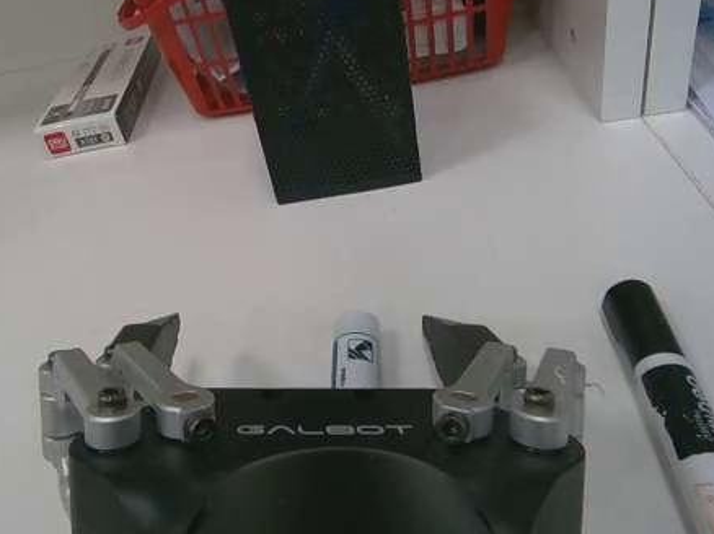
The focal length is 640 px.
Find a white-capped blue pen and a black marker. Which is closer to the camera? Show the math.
White-capped blue pen: pixel (354, 350), depth ≈ 20.9 cm
Black marker: pixel (680, 432), depth ≈ 16.5 cm
Comparison: 16.5 < 20.9
Closer to the camera: black marker
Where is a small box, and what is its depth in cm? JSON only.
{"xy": [100, 96], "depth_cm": 42.3}
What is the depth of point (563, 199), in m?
0.268
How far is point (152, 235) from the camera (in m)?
0.319
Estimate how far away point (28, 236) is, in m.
0.345
